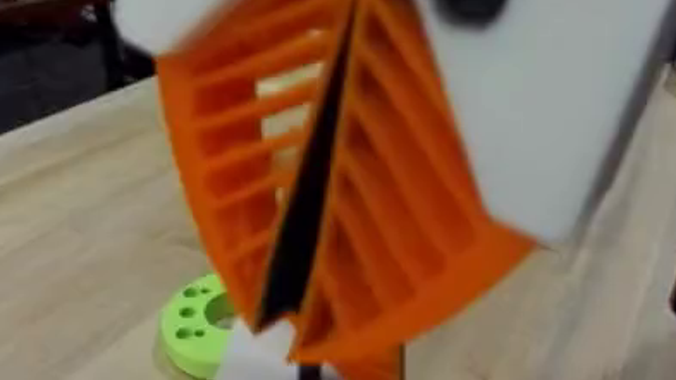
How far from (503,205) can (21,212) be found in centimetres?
51.2

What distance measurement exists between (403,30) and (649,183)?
0.55 metres

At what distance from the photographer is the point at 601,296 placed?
432 millimetres

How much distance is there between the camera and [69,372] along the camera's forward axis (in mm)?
377

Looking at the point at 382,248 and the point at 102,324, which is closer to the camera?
the point at 382,248

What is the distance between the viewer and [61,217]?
0.52m

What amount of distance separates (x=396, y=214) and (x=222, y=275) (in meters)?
0.05

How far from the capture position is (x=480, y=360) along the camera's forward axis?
0.38m

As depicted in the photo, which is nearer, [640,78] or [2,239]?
[640,78]

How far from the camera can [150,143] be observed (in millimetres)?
635

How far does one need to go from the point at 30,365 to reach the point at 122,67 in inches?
79.87

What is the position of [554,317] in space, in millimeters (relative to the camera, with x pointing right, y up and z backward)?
(149, -87, -414)

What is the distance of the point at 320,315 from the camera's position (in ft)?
0.44

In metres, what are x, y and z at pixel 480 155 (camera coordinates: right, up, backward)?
(0.023, 0.006, -0.100)

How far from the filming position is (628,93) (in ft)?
0.28

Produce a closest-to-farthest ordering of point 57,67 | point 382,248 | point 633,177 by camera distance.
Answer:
point 382,248, point 633,177, point 57,67

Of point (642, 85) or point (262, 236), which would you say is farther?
point (262, 236)

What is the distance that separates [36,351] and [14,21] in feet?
4.13

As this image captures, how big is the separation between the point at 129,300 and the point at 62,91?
289.0 centimetres

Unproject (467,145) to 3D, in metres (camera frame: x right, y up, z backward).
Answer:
(0.021, 0.007, -0.101)

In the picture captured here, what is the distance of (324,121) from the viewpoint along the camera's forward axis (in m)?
0.12

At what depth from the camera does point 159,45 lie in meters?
0.13

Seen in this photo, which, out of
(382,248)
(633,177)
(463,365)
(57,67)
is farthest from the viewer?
(57,67)
